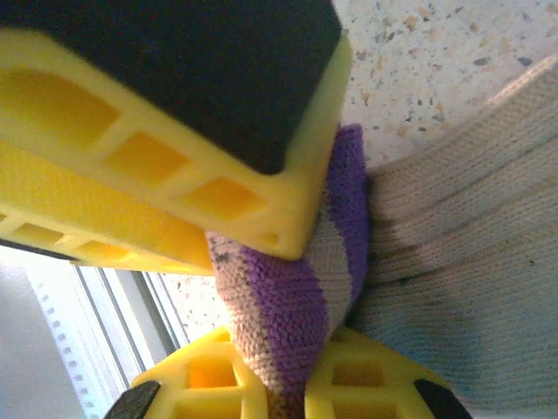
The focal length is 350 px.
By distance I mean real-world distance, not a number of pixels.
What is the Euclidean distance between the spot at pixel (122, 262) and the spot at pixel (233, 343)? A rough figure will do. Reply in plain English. The distance of the spot at pixel (122, 262) from the spot at pixel (233, 343) is about 31 mm.
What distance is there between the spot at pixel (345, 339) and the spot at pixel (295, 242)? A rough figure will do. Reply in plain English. Taking depth into account, the spot at pixel (345, 339) and the spot at pixel (295, 242) are 31 mm apart.
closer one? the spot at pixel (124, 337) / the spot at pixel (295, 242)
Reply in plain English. Of the spot at pixel (295, 242) and the spot at pixel (124, 337), the one nearer the lens is the spot at pixel (295, 242).
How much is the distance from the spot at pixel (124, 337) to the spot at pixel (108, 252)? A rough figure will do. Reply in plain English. The estimated distance from the spot at pixel (108, 252) to the spot at pixel (124, 337) is 161 mm.
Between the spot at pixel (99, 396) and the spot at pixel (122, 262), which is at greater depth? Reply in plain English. When the spot at pixel (99, 396) and the spot at pixel (122, 262) are compared by camera distance, the farther is the spot at pixel (99, 396).
